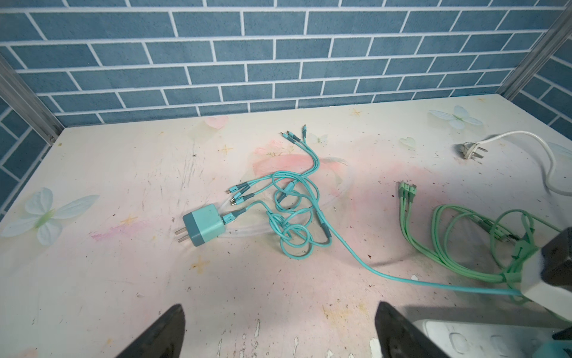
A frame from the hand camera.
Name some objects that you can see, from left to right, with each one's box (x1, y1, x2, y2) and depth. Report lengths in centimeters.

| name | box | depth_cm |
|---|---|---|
| teal charger adapter | [175, 204, 246, 246] | 27.2 |
| teal charging cable | [223, 125, 522, 296] | 35.6 |
| white power plug | [461, 142, 488, 159] | 39.8 |

